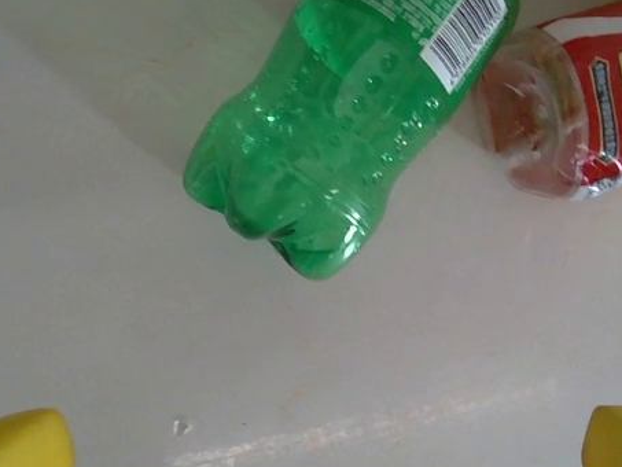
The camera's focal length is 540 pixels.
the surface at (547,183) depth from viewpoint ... 18.4 centimetres
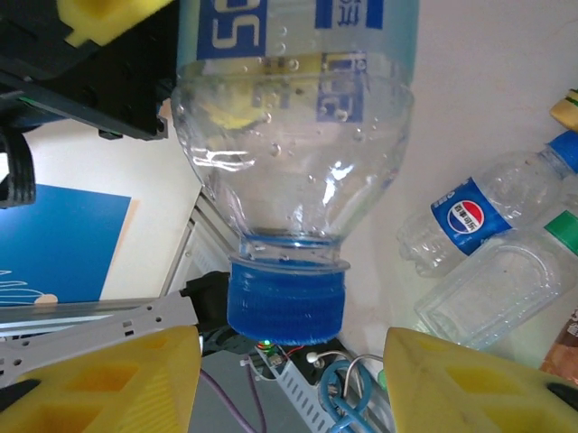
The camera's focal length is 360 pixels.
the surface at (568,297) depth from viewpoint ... 27.2 centimetres
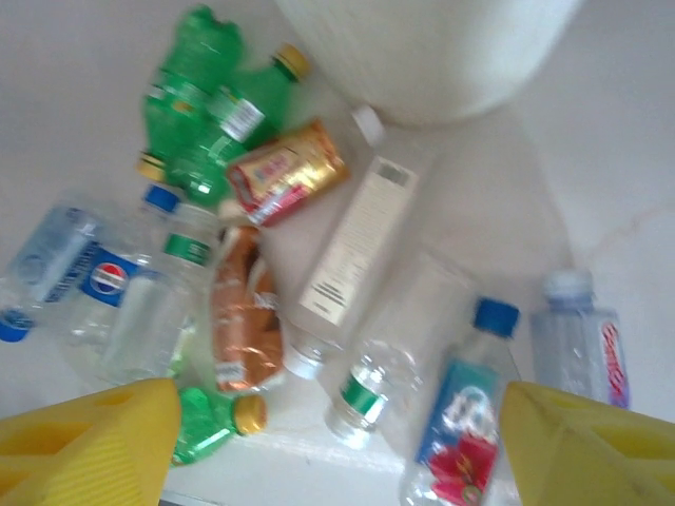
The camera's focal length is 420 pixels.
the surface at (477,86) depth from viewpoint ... 29.7 centimetres
